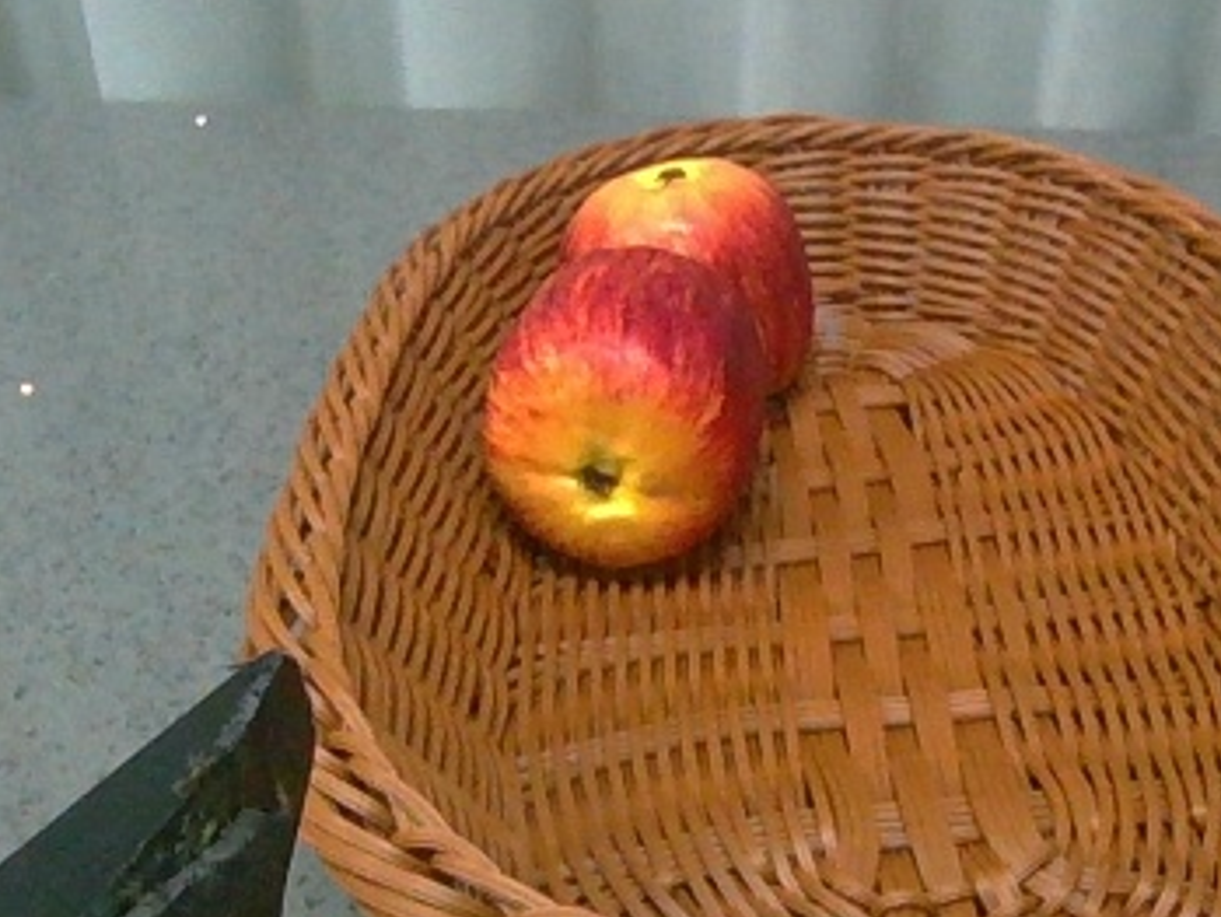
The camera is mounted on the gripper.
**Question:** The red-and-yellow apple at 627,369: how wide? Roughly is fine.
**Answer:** The real width of the red-and-yellow apple at 627,369 is roughly 6 cm.

